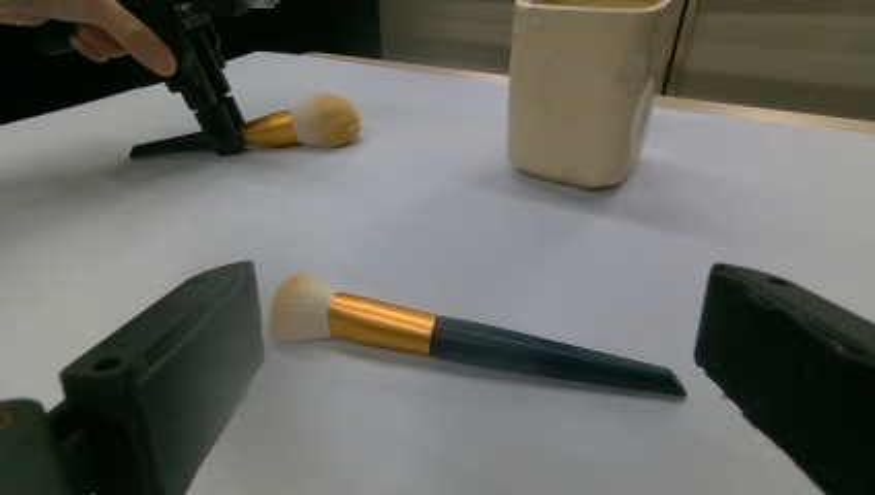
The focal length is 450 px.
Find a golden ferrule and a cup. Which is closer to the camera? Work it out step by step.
Golden ferrule: at (368, 322), depth ≈ 19.0 cm
Cup: at (587, 44), depth ≈ 24.3 cm
Compare the depths: 19.0 < 24.3
Closer: golden ferrule
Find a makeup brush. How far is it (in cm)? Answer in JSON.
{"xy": [314, 312], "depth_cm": 19.2}
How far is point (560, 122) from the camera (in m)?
0.274
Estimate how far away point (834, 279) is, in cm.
21.6
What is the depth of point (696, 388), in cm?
17.2
